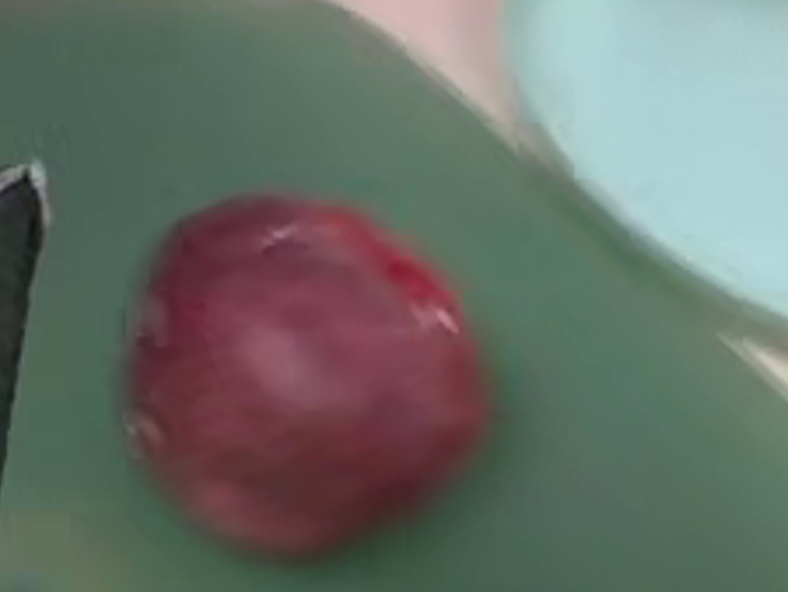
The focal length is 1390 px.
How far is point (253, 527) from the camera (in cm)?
22.3
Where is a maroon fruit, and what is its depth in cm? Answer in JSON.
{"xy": [309, 376], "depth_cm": 21.3}
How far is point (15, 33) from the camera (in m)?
0.340
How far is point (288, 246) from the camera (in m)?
0.226
